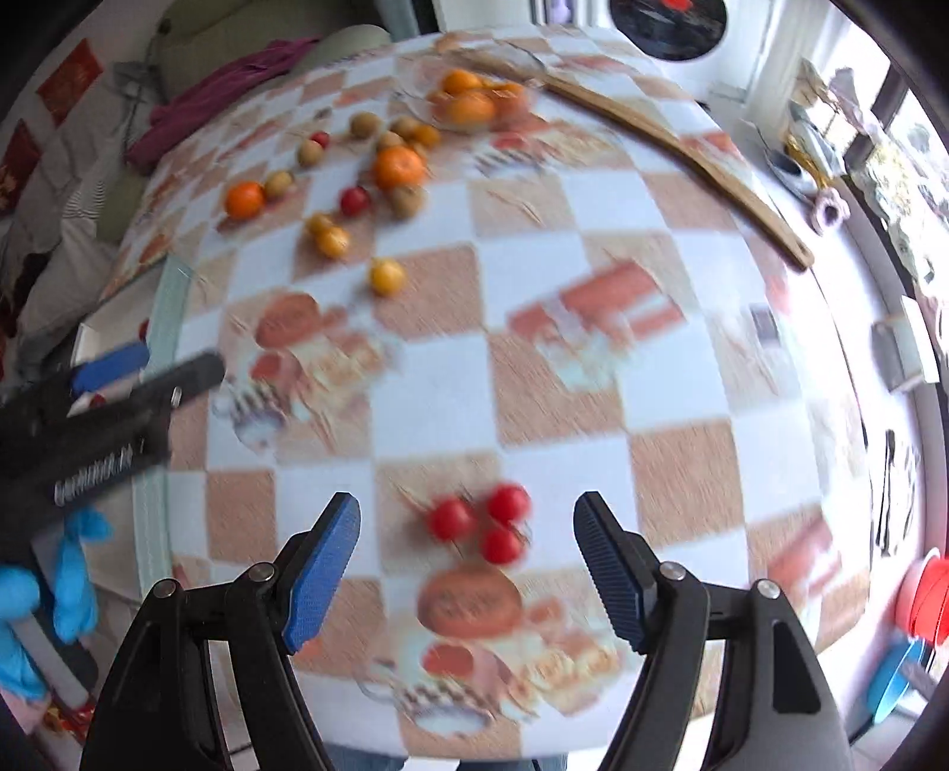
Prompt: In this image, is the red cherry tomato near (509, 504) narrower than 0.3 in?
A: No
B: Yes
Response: A

